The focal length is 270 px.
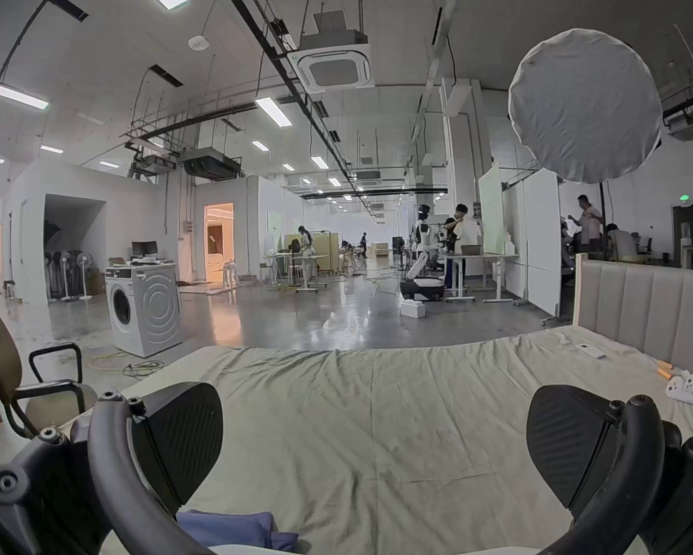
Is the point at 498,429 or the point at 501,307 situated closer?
the point at 498,429

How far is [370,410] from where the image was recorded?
0.741 m

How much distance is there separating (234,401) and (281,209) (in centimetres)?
787.6

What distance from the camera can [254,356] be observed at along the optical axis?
1.189 m

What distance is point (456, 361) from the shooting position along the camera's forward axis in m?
1.006

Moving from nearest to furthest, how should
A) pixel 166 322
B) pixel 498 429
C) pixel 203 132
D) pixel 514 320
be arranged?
pixel 498 429, pixel 166 322, pixel 514 320, pixel 203 132

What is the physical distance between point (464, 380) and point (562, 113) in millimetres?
1310

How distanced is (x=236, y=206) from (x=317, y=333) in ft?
18.354

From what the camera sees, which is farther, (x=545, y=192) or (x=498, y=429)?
(x=545, y=192)

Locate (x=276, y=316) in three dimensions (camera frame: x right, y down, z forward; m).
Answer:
(-1.027, 0.578, 3.917)

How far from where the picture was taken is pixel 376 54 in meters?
4.632

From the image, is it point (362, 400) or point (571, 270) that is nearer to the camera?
point (362, 400)

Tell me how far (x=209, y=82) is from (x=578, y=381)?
26.101ft

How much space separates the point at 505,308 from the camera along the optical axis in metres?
3.332

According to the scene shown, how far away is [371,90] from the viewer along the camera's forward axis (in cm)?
605.2

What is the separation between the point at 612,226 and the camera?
2674mm

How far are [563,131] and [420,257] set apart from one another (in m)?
3.302

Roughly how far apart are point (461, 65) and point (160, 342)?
7530mm

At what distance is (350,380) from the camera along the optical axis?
0.939 meters

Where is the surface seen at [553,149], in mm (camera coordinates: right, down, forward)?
(1077, -657, 1039)

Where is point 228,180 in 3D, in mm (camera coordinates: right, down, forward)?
(-3488, -2700, 7145)

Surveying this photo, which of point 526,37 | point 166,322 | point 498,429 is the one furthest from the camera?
point 526,37

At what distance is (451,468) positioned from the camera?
0.467 metres
